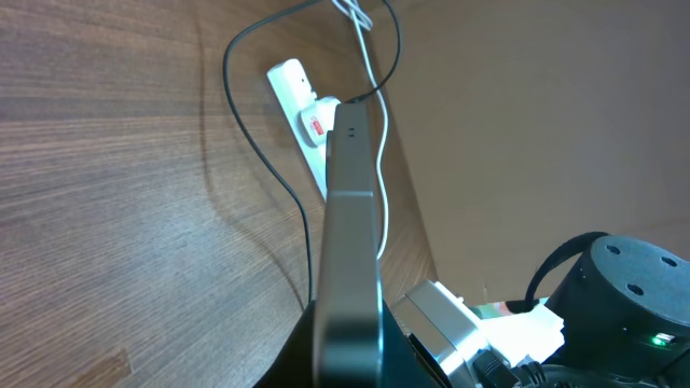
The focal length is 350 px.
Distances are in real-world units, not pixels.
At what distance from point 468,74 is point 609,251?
68.9cm

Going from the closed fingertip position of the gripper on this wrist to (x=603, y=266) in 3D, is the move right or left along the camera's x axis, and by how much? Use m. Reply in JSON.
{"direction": "right", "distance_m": 0.129}

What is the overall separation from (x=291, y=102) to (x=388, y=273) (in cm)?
35.1

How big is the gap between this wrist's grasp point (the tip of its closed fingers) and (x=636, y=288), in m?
0.16

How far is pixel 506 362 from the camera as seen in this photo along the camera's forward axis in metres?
0.14

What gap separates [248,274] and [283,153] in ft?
0.50

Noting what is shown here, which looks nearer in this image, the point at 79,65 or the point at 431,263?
the point at 79,65

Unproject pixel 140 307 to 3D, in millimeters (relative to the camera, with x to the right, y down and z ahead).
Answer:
(-135, 74, 227)

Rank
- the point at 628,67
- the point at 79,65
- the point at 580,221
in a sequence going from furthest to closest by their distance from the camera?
the point at 580,221
the point at 628,67
the point at 79,65

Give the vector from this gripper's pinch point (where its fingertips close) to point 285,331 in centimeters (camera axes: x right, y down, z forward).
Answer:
(-6.0, 10.2, 25.2)

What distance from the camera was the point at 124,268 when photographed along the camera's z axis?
0.732 feet

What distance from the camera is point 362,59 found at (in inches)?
29.94

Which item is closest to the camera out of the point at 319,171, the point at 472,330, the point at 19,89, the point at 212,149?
the point at 472,330

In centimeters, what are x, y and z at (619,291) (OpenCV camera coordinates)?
(12.7, 4.5, 16.1)

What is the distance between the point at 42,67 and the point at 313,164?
283mm

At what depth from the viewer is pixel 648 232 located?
0.72m

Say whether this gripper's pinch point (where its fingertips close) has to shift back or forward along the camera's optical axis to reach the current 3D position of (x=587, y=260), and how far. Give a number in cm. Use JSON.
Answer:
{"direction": "forward", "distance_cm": 8.4}

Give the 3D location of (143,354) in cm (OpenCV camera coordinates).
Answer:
(-13.0, 10.2, 22.2)

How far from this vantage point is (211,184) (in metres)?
0.30

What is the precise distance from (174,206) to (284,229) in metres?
0.14

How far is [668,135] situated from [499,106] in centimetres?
31.7

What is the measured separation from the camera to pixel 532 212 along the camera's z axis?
2.616ft

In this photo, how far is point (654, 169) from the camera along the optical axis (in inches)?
27.44

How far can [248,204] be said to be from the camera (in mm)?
339

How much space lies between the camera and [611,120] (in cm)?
70.4

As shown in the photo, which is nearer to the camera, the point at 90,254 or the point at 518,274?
the point at 90,254
